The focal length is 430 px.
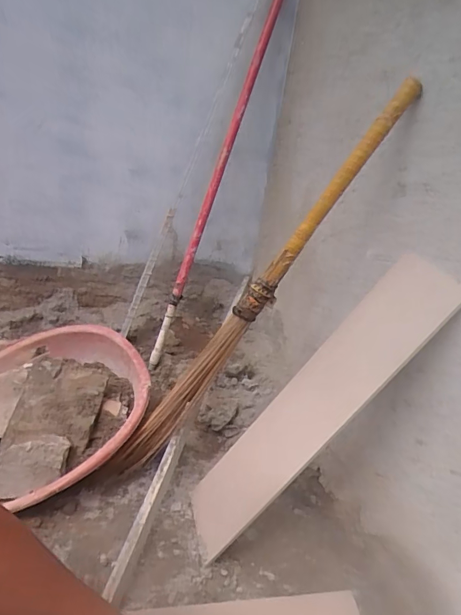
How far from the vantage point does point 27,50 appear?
89.1cm

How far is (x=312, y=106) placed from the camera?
94.3 centimetres

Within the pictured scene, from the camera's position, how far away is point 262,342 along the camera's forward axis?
1.226 m

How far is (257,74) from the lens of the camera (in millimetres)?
992

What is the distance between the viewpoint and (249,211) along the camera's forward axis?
125.2cm

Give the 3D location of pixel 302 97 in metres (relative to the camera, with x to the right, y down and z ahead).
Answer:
(0.162, -0.474, 0.971)

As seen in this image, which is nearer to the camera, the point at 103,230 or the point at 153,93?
the point at 153,93

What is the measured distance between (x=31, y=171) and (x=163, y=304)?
496 mm

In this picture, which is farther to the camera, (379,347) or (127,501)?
(127,501)

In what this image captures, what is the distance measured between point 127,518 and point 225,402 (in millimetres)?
360

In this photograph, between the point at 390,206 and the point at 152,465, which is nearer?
the point at 390,206

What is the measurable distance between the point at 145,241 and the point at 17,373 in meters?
0.513

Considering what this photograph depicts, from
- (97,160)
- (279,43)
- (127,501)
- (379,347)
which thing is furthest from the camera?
(97,160)

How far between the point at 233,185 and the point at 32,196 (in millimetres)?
532

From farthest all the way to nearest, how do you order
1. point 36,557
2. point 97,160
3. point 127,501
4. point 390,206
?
1. point 97,160
2. point 127,501
3. point 390,206
4. point 36,557

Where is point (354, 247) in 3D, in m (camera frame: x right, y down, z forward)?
(0.238, -0.116, 0.821)

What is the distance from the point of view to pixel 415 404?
65.2 cm

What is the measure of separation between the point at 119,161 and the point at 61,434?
2.218 ft

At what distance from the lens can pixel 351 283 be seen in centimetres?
83.6

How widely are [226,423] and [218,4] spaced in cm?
85.5

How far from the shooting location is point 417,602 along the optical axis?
0.619 m

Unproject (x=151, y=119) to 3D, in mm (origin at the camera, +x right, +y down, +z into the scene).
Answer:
(-188, -450, 1029)

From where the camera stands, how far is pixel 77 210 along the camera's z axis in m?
1.153
